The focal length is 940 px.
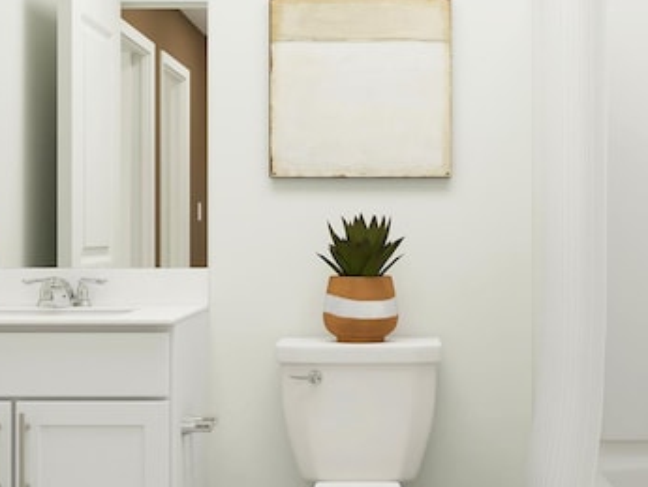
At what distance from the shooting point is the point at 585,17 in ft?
5.69

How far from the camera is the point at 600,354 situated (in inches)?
68.0

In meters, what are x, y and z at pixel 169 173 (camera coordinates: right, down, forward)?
(-0.42, -0.19, 2.61)

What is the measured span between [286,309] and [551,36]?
3.32ft

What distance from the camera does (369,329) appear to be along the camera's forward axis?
7.80 ft

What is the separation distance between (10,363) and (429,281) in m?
1.07

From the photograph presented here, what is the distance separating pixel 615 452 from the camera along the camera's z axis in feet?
8.06

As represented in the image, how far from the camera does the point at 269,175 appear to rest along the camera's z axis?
257cm

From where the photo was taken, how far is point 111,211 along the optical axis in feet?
8.58

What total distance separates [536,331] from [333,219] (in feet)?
2.06

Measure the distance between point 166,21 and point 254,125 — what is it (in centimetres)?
37

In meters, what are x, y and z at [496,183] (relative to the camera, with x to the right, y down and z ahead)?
(0.47, -0.16, 2.53)

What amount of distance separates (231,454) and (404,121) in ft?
3.33

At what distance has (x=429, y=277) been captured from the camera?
2.55 metres

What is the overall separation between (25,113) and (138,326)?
81 cm

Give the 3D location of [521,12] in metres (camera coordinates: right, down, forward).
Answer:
(0.53, -0.63, 2.52)

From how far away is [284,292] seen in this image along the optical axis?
8.45 ft

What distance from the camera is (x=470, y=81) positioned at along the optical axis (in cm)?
254
